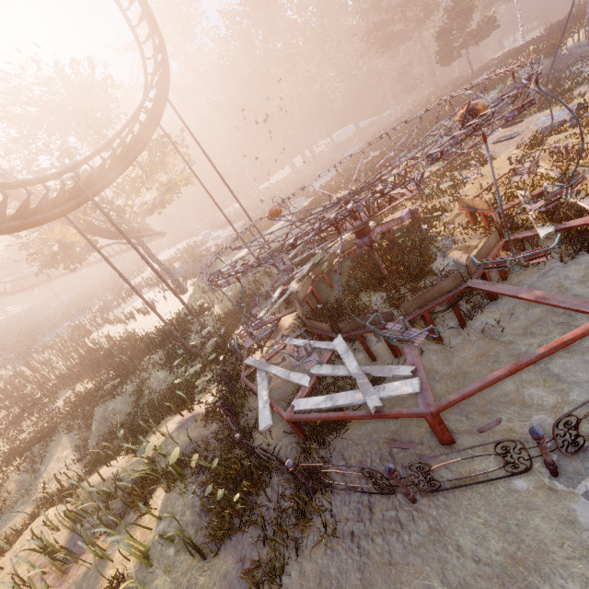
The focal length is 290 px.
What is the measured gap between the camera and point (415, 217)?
13242 millimetres

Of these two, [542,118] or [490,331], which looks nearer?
[490,331]

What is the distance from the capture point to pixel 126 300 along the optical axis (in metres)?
34.5

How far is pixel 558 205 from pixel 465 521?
28.7 ft

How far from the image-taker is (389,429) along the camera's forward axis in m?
6.25

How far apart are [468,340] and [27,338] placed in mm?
47125

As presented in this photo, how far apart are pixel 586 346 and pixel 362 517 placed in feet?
16.1

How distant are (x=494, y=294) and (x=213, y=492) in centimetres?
851

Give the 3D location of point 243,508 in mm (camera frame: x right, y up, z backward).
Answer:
(-1102, -4618, -6355)

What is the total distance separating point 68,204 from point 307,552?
559 inches

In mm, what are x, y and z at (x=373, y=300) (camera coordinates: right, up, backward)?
(2680, -204, -10031)

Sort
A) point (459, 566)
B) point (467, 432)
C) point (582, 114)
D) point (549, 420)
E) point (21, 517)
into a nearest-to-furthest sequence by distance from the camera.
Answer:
point (459, 566) → point (549, 420) → point (467, 432) → point (21, 517) → point (582, 114)

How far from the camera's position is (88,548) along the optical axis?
768cm

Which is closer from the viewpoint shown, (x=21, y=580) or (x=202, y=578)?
(x=202, y=578)

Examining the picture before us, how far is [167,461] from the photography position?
9.60 m

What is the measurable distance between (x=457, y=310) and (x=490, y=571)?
15.8 ft

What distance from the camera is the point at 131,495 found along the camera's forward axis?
9.00 meters

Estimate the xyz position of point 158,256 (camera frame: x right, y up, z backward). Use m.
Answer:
(-24.59, 6.92, -53.34)

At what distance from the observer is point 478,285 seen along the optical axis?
21.8 ft

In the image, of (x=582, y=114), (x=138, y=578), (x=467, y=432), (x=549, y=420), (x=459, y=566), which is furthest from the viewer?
(x=582, y=114)

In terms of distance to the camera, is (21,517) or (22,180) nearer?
(22,180)

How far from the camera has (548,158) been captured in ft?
35.9

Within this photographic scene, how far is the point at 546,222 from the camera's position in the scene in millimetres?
6871
